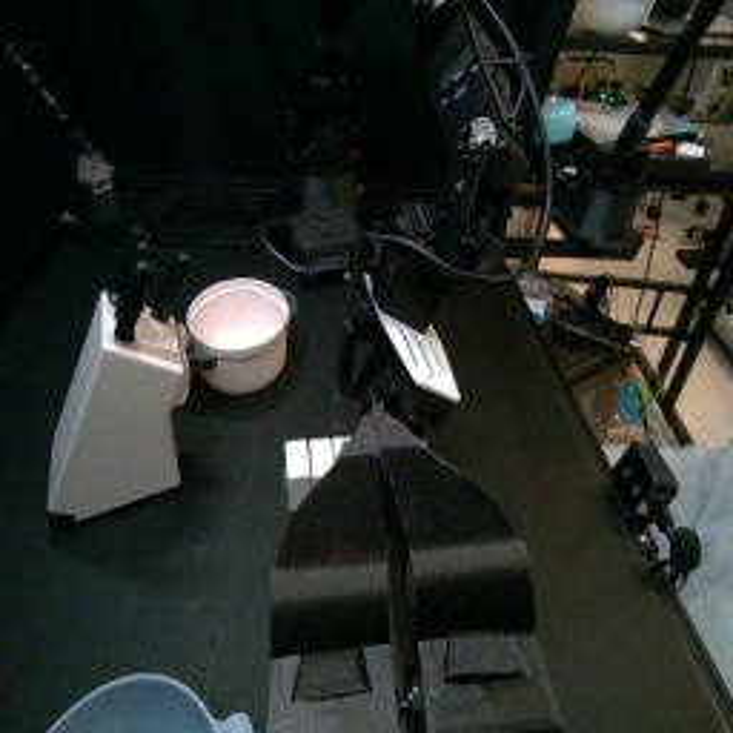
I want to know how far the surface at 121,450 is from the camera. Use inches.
16 inches.
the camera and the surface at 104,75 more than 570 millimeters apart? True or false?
True.
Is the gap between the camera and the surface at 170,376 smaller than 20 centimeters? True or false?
False.
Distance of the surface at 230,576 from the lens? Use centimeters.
40 centimeters.
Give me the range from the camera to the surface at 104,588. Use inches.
15 inches.
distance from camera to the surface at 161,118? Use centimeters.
86 centimeters.
